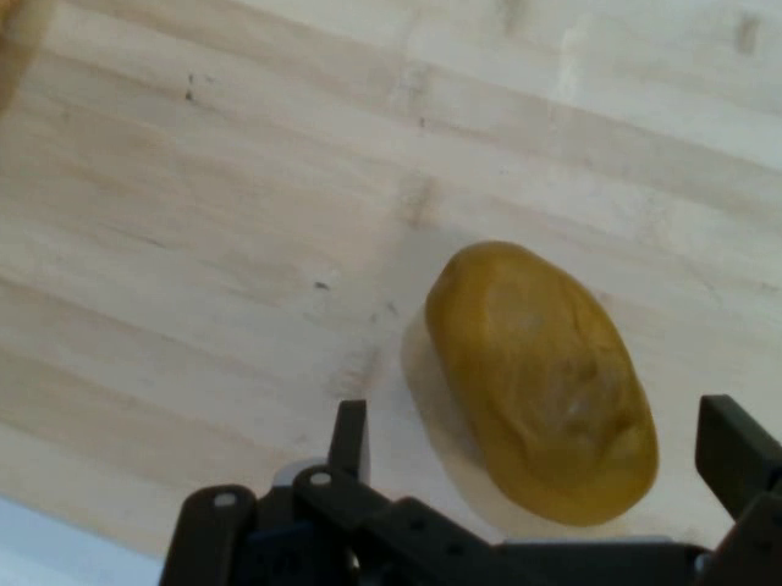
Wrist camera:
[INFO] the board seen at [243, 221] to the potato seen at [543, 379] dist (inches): 5.4
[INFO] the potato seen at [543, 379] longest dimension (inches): 3.6
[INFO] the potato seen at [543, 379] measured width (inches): 2.0
